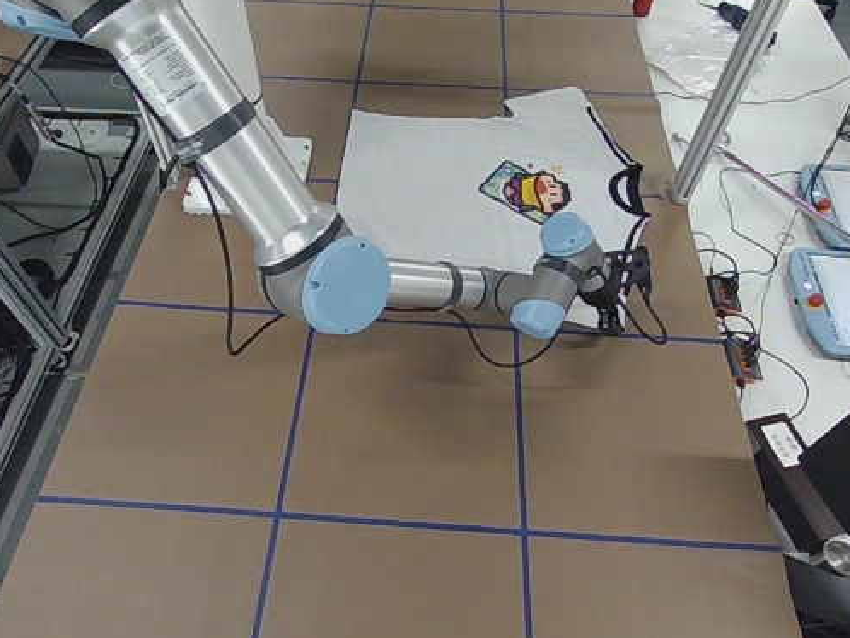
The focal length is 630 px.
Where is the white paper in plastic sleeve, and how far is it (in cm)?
(697, 50), 197.6 cm
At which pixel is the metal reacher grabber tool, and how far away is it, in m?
(830, 222), 1.489 m
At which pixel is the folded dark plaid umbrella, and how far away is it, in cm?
(726, 11), 208.5 cm
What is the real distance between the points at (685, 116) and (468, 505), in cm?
136.6
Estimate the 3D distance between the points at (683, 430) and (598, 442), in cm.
15.7
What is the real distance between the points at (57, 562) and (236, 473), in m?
0.29
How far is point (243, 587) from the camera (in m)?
0.96
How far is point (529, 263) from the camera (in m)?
1.32
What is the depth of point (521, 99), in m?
1.66
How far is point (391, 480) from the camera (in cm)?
105.9
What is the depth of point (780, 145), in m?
1.73
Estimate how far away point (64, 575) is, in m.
0.96
